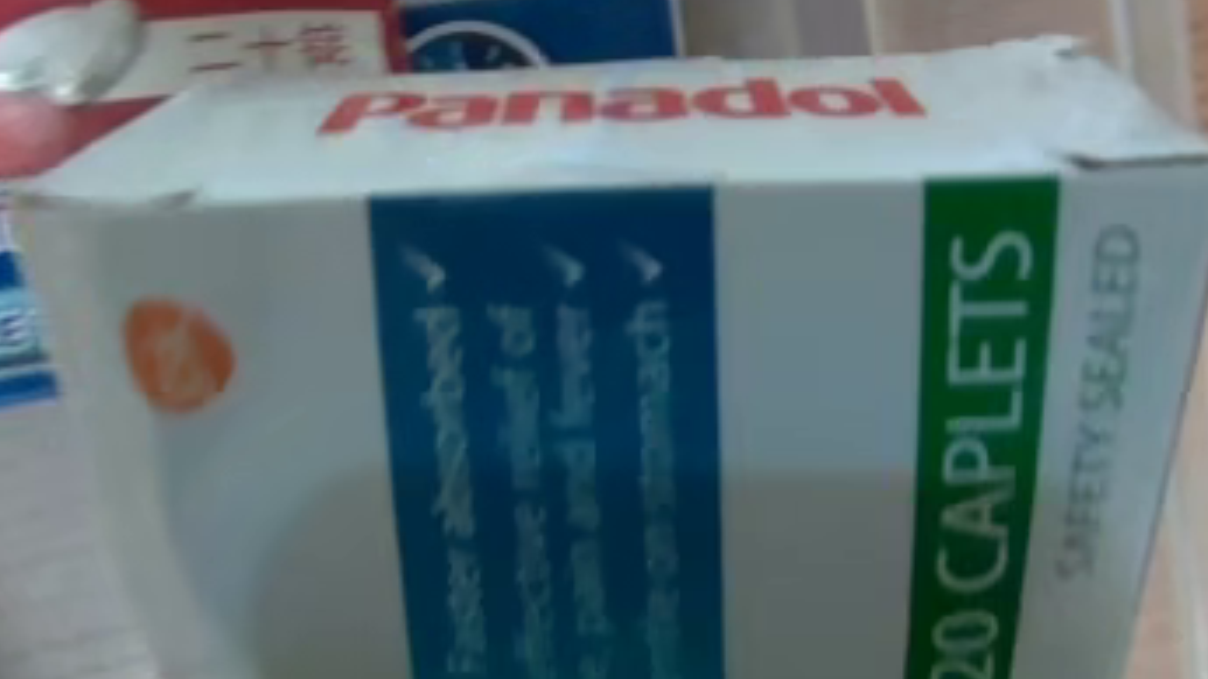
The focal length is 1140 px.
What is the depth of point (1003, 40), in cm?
17.0
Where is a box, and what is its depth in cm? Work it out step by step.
Position in the image: (625, 383)
Opposite edges: (121, 556), (1159, 500)
Size in the image = √((1159 − 121)² + (556 − 500)²) = 1040 px
Real size ≈ 4.7 cm
Depth = focal length × real size / size in the image = 1140 × 4.7 / 1040 = 5.2 cm
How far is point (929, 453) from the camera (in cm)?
5.0
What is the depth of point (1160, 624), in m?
0.18
